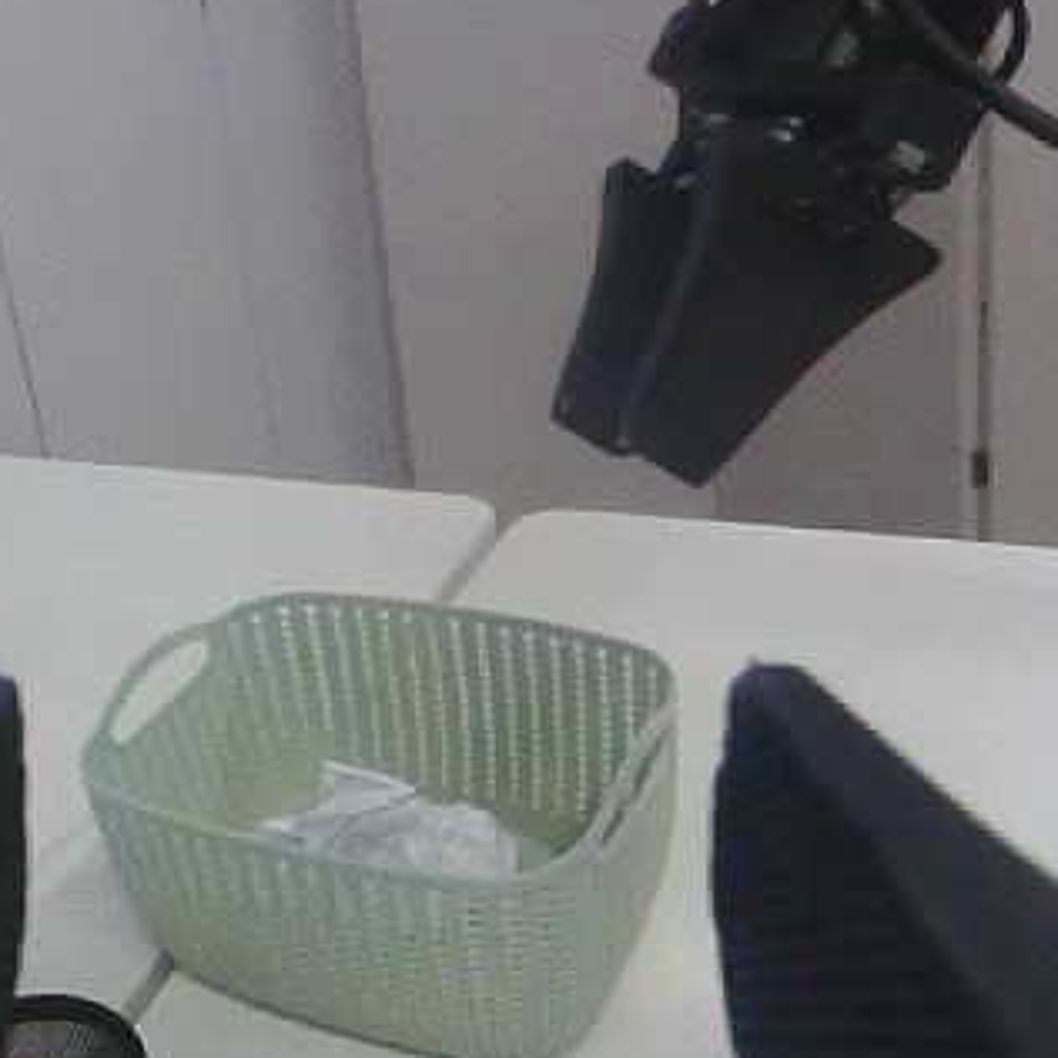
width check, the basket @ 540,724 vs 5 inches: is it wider Yes.
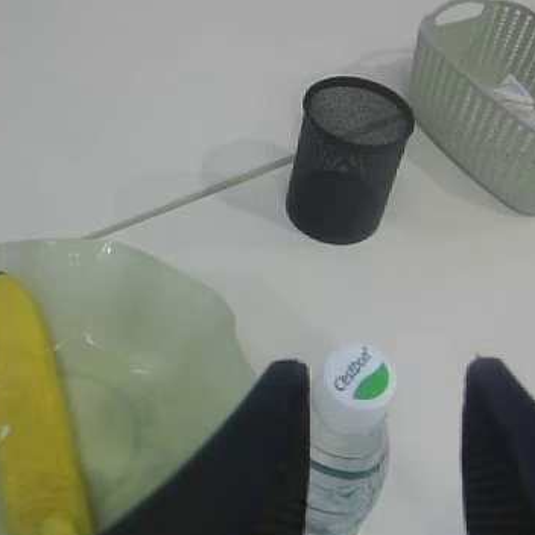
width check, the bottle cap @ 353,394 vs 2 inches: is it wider No.
